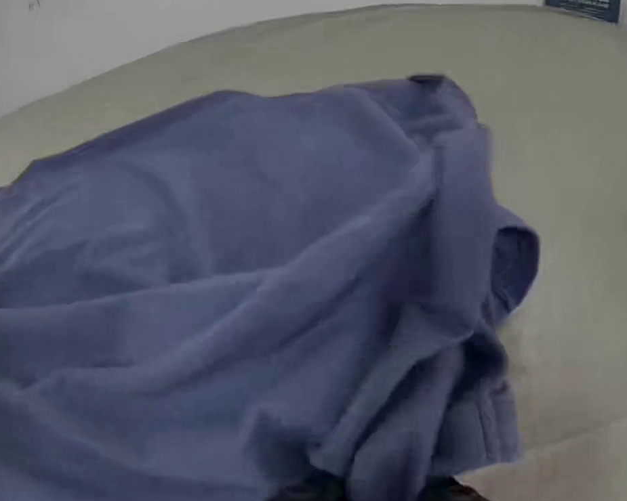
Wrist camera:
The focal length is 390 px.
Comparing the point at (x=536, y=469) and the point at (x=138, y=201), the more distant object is the point at (x=138, y=201).
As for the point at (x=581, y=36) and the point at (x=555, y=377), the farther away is the point at (x=581, y=36).
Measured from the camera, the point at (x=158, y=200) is 10 inches away.
